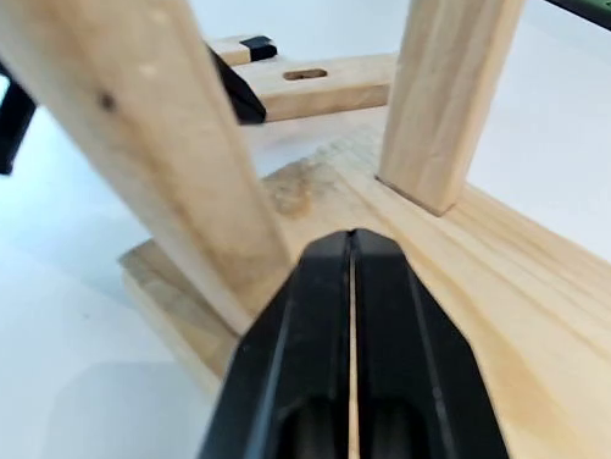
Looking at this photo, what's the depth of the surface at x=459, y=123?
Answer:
14 cm.
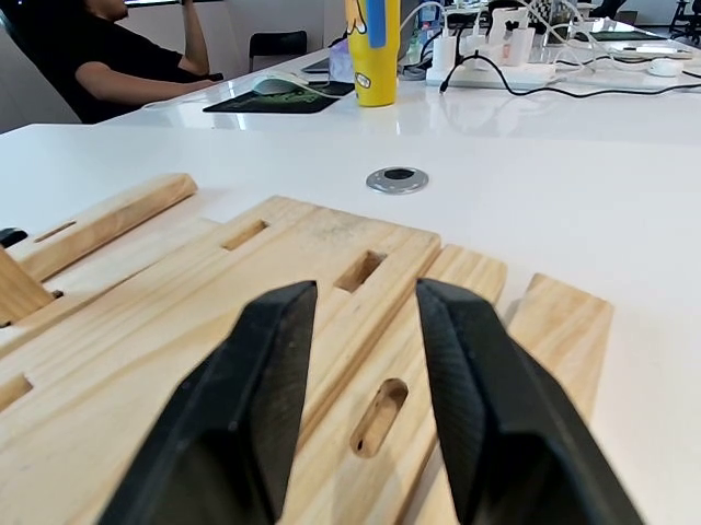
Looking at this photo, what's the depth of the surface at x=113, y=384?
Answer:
13 cm.
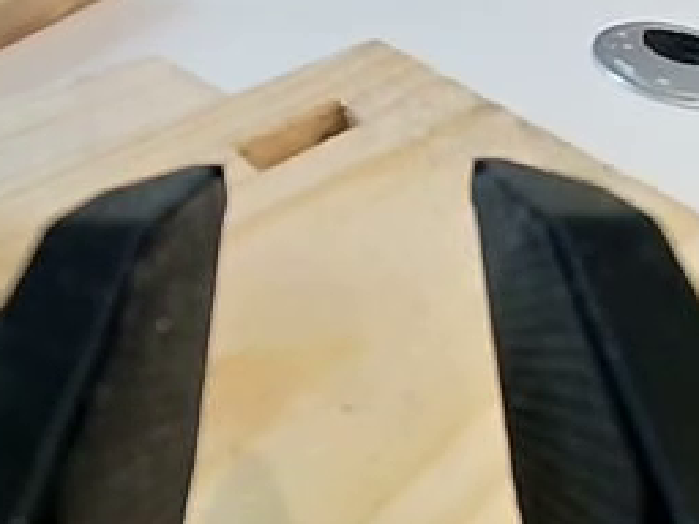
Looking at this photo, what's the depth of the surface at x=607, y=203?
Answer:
8 cm.
